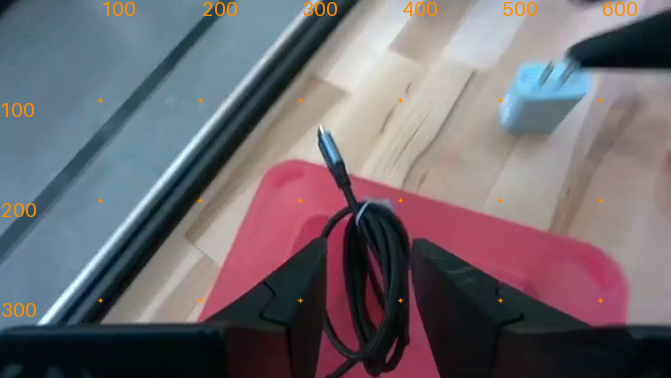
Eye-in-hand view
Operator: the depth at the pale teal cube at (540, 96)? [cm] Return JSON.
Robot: {"value_cm": 21.7}
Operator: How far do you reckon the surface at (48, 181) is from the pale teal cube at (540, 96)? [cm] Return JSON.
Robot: {"value_cm": 172.1}
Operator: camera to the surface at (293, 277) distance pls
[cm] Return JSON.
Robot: {"value_cm": 7.6}
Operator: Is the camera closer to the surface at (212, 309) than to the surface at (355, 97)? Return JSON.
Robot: {"value": true}
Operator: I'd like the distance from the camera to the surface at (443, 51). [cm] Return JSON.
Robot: {"value_cm": 29.1}
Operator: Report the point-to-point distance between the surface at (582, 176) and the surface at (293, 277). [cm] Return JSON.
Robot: {"value_cm": 24.3}
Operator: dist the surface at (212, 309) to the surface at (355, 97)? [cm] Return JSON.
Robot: {"value_cm": 19.4}
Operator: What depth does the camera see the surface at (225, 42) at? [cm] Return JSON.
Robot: {"value_cm": 151.2}
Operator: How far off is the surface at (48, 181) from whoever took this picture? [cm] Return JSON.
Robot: {"value_cm": 137.1}
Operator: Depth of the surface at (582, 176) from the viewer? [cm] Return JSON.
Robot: {"value_cm": 23.6}
